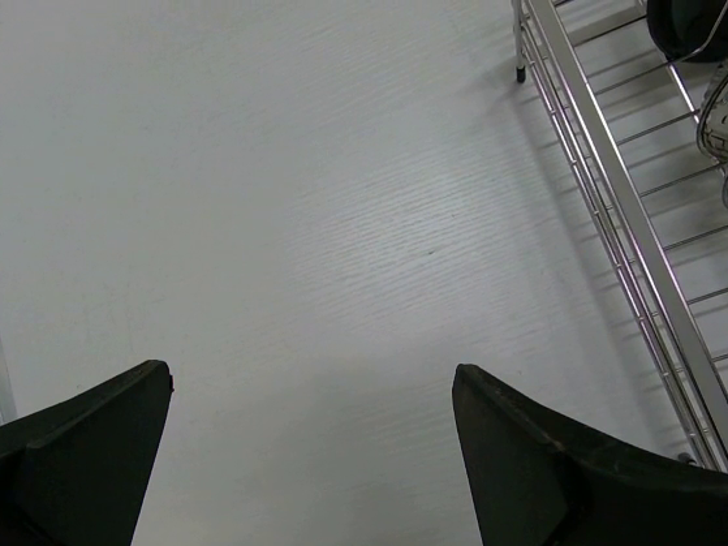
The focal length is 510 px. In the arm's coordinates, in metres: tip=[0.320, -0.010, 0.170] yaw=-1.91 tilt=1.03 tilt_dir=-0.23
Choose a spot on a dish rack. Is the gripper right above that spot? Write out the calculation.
Dish rack: at (620, 104)
Where the gripper would land: (368, 381)
Error right in the picture: about 0.149 m
Error up in the picture: about 0.158 m
Picture right, in the arm's axes = (cos(yaw), sin(yaw)) = (cos(-1.91), sin(-1.91)) = (-0.333, -0.943)
Picture up, in the arm's axes = (-sin(yaw), cos(yaw)) = (0.943, -0.333)
Move = error right * picture right + error up * picture up = 0.149 * (-0.333, -0.943) + 0.158 * (0.943, -0.333) = (0.099, -0.193) m
Target = tip + move = (0.320, -0.010) + (0.099, -0.193) = (0.419, -0.203) m
Distance to move = sqrt(0.099^2 + (-0.193)^2) = 0.217 m
Lined up (within 0.02 m)? 0.217 >= 0.02, so no
